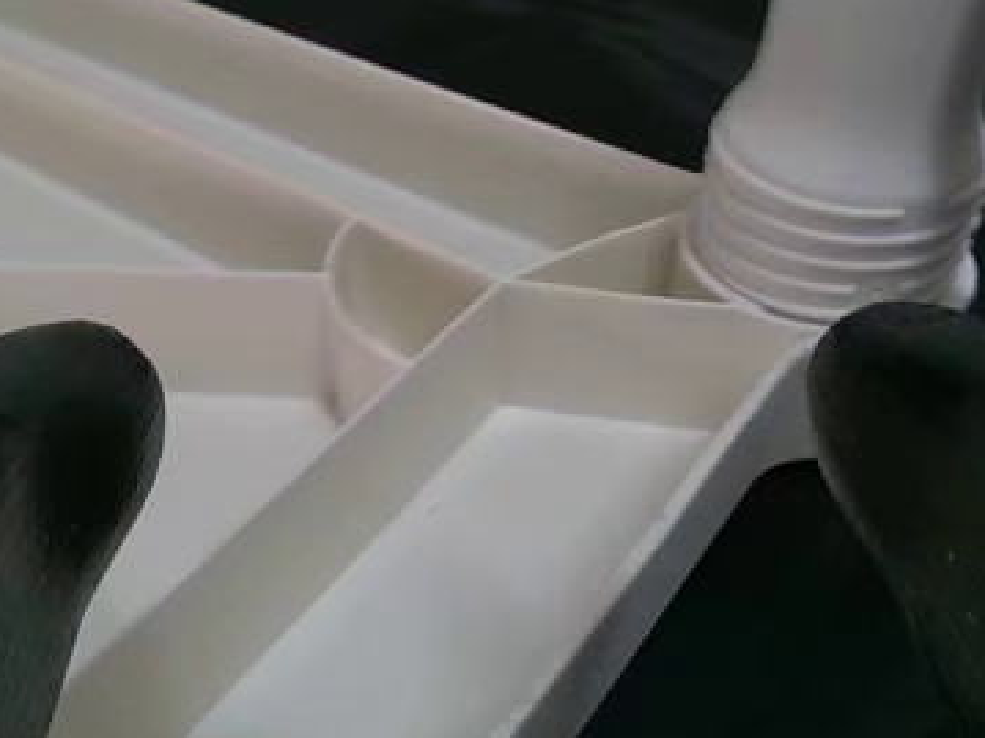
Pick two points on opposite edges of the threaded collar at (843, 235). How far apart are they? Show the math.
Physical size ≈ 5.0 cm
Edges: (690, 211), (969, 256)
Size in pixels = √((969 - 690)² + (256 - 211)²) = 283 px
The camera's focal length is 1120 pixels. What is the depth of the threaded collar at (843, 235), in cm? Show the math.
Depth = focal length × physical size / size in pixels = 1120 × 5.0 / 283 = 19.8 cm
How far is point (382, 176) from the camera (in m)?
0.264
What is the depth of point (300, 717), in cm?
16.6
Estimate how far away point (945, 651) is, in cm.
8.2
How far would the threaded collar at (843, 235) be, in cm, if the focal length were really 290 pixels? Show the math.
Depth = focal length × physical size / size in pixels = 290 × 5.0 / 283 = 5.1 cm
